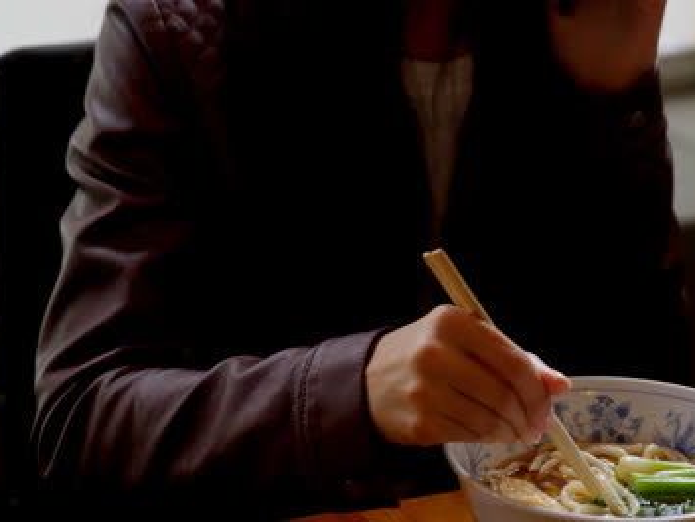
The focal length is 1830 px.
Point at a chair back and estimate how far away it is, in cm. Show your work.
Pixel: (28, 228)
Endpoints: (8, 501), (40, 46)
Apparent size = √((40 − 8)² + (501 − 46)²) = 456 px
Physical size ≈ 35.6 cm
Depth = focal length × physical size ÷ apparent size = 1830 × 35.6 ÷ 456 = 142.9 cm
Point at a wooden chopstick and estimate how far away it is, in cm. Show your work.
Pixel: (557, 428)
Endpoints: (431, 252), (617, 513)
Apparent size = √((617 − 431)² + (513 − 252)²) = 320 px
Physical size ≈ 20.1 cm
Depth = focal length × physical size ÷ apparent size = 1830 × 20.1 ÷ 320 = 114.9 cm
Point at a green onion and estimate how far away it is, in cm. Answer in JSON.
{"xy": [670, 487], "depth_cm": 116.0}
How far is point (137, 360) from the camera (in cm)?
133.9
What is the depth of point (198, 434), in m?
1.257
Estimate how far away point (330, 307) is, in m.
1.496
